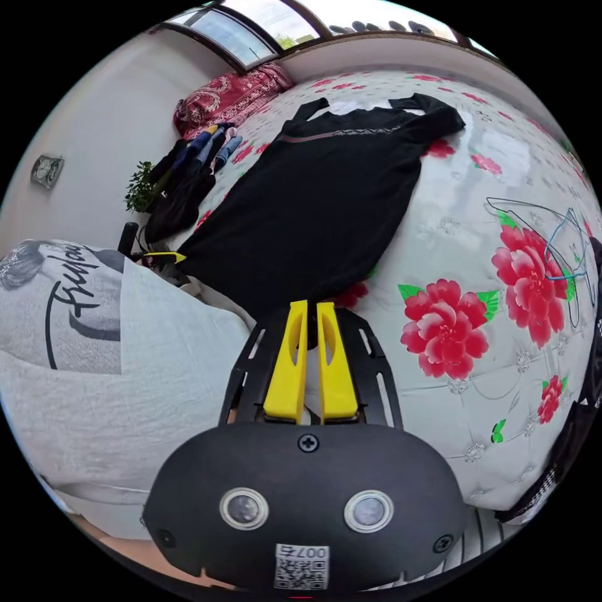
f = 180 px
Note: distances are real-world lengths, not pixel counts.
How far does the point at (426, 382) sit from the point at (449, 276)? About 13.4 centimeters, straight-line.
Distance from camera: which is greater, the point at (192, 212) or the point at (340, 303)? My answer is the point at (192, 212).
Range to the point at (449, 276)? 17.3 centimeters or so.
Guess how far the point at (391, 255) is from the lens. I'd say 21.5 centimeters.
